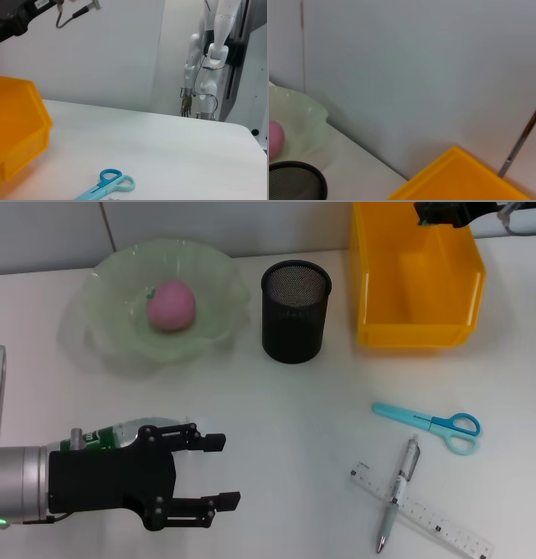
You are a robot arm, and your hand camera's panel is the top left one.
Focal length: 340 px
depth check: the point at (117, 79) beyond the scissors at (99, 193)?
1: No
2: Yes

2

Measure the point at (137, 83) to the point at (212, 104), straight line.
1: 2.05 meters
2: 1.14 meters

2

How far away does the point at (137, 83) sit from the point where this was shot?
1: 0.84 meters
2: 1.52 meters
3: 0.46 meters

1

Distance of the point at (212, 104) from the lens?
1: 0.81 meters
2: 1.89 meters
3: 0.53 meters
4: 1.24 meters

2

